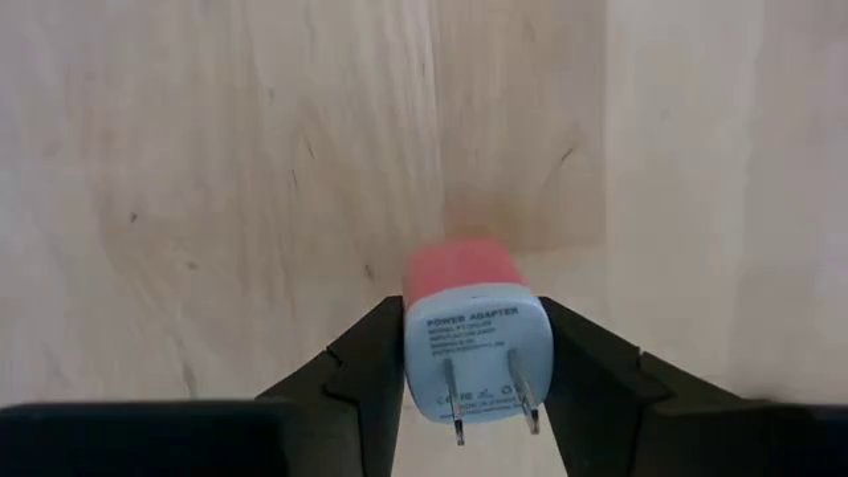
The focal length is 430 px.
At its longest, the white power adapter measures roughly 0.044 m.
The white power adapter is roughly 0.030 m across.
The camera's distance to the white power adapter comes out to 0.085 m.
